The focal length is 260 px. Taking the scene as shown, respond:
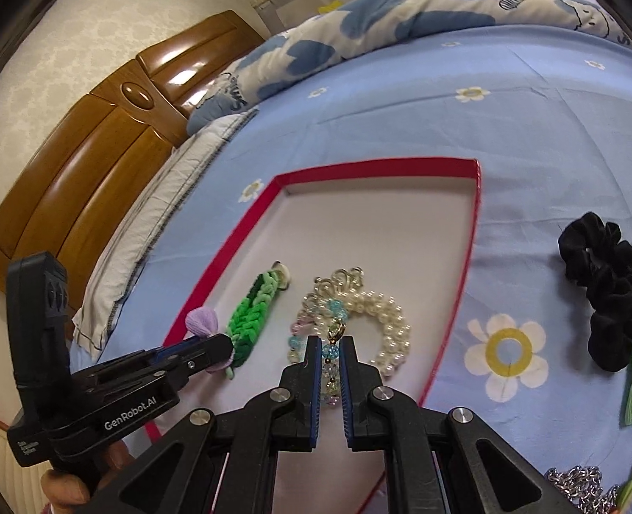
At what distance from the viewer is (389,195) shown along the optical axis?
20.3 centimetres

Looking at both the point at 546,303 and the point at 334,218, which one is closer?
the point at 546,303

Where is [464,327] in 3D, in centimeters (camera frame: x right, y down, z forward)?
(7.8, 3.6, 11.7)

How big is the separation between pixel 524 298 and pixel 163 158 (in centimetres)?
108.5

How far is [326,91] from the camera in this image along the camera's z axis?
0.465 metres

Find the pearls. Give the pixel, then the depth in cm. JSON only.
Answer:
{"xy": [385, 325], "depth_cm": 13.3}

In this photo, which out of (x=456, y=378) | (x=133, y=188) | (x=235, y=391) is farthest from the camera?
(x=133, y=188)

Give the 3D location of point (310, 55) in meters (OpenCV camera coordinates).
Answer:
(-0.024, -0.568, 0.575)

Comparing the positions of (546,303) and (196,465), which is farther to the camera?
(546,303)

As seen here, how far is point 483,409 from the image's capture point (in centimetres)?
8.7

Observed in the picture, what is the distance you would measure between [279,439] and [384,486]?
0.074m

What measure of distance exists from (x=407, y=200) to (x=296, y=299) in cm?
11.3

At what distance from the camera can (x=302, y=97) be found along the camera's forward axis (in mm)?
519

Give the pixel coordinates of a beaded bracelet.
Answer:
(321, 325)

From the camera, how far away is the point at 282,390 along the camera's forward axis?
0.255 feet

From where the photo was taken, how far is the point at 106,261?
44.6 cm

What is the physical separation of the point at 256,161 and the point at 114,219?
66.9cm

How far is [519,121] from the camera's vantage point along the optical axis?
0.561ft

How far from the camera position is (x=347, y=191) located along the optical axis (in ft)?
0.767
